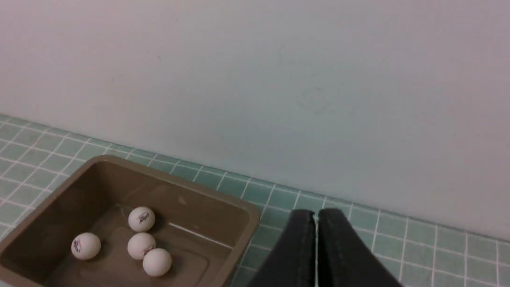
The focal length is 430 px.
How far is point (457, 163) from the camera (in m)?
0.585
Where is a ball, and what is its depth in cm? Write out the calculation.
Position in the image: (156, 260)
Edges: (147, 253), (166, 271)
Apparent size = √((166 − 147)² + (271 − 253)²) = 26 px
Actual size ≈ 3.8 cm
Distance from the camera = focal length × actual size / apparent size = 430 × 3.8 / 26 = 62.8 cm
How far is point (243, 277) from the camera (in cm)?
62.8
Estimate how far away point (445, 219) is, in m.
0.689
